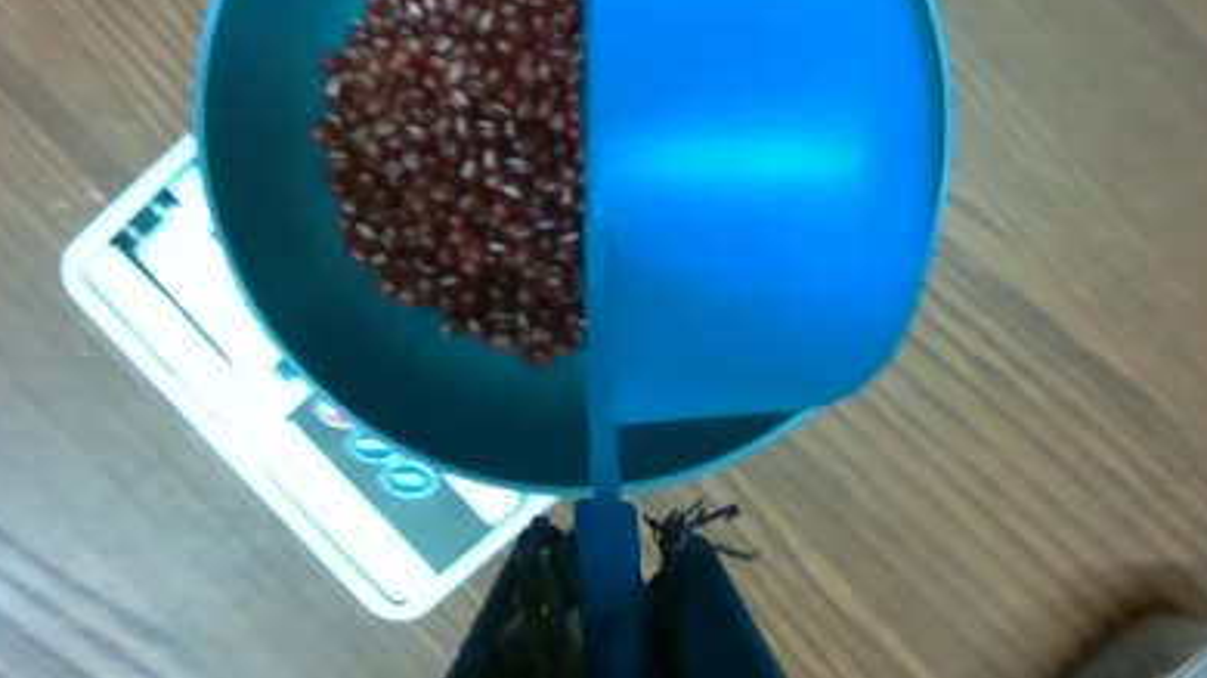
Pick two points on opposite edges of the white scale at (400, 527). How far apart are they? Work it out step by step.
Actual size: about 15.4 cm
Edge pixels: (112, 203), (477, 569)
Size in the image = sqrt((477 - 112)^2 + (569 - 203)^2) = 517 px
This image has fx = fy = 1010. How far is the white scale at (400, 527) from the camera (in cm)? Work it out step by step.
Distance = focal length * actual size / size in the image = 1010 * 15.4 / 517 = 30.1 cm
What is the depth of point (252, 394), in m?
0.299
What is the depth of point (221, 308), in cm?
29.8
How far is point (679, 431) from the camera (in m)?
0.232
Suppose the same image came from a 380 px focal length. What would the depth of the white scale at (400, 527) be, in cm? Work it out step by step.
Distance = focal length * actual size / size in the image = 380 * 15.4 / 517 = 11.3 cm
